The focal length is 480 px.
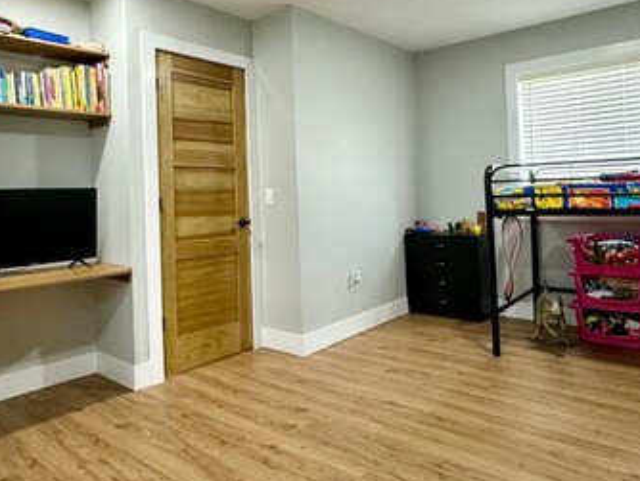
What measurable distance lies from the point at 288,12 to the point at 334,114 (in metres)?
0.87

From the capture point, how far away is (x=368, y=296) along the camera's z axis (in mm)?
4308

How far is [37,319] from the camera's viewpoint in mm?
2979

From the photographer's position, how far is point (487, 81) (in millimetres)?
4399

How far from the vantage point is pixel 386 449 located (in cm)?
234

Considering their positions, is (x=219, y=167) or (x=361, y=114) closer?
(x=219, y=167)

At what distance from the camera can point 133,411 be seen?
2.74 m

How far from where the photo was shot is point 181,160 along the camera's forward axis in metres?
3.20

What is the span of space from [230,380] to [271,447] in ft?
2.90

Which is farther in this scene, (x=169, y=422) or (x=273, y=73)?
(x=273, y=73)

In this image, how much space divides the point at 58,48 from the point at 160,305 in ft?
5.63

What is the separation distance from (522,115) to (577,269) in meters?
1.44

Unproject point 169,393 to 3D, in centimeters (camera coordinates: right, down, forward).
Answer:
(-92, 91, 297)

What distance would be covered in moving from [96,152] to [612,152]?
3951 mm

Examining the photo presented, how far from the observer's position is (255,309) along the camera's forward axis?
3818 millimetres

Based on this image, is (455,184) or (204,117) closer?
(204,117)

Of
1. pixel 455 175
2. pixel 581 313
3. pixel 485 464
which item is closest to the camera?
pixel 485 464

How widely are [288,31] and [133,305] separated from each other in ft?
7.21

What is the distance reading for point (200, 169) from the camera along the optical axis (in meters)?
3.34

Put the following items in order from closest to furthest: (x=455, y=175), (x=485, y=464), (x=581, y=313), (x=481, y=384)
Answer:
(x=485, y=464) → (x=481, y=384) → (x=581, y=313) → (x=455, y=175)

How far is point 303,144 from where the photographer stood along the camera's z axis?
11.6 feet

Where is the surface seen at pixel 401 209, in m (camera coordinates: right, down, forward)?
(0.77, -0.33, 4.70)

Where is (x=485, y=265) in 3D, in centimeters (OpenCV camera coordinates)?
(143, 18, 438)
